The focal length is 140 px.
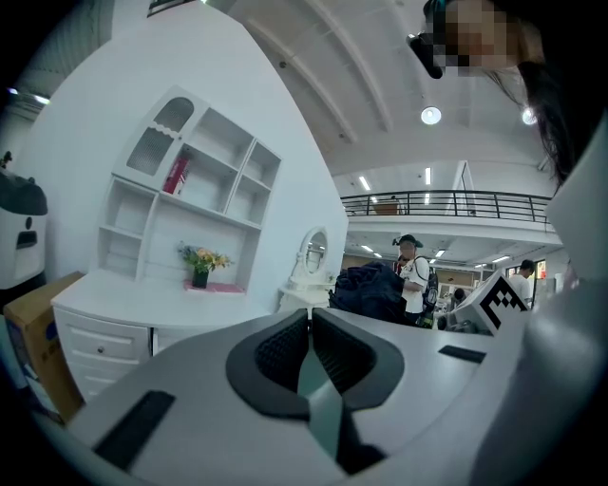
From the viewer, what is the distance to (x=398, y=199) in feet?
13.374

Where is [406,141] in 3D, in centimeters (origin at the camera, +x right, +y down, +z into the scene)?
(354.2, -349.1, 384.7)

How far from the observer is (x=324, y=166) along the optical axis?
2.042 m

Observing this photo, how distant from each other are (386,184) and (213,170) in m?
5.932

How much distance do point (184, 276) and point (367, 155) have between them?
239.69 inches

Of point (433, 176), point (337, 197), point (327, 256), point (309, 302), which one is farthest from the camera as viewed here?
point (433, 176)

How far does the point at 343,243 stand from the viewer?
106.50 inches

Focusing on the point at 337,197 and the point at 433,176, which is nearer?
the point at 337,197

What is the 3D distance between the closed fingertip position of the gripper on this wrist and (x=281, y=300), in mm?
1518

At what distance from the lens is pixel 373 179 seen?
518.5cm

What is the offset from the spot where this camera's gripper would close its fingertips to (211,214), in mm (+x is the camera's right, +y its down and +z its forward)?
(-639, -223, 739)

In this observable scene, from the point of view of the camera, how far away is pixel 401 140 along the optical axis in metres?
3.898

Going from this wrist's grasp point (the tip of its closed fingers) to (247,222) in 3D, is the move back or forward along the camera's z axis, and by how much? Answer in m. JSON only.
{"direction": "forward", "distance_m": 0.848}

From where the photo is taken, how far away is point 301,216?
172.7 centimetres

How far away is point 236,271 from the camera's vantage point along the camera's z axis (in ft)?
3.712

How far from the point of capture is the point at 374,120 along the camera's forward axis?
375.1 cm

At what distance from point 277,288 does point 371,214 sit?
427.8 centimetres

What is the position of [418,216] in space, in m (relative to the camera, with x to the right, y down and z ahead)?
(3.210, -0.670, 3.443)

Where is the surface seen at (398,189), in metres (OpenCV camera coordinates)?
(3.646, -2.013, 4.891)

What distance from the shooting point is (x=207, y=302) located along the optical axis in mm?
662

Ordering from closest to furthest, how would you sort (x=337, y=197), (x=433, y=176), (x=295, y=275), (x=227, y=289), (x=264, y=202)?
(x=227, y=289) → (x=264, y=202) → (x=295, y=275) → (x=337, y=197) → (x=433, y=176)

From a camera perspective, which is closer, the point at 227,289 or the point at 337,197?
the point at 227,289

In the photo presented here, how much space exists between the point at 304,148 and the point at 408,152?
4743 mm

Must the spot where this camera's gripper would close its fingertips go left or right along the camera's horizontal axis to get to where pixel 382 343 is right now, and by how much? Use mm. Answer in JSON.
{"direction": "right", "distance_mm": 31}

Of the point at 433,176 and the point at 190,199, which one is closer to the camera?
the point at 190,199

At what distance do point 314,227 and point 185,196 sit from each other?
1.485 meters

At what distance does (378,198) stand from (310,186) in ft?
12.706
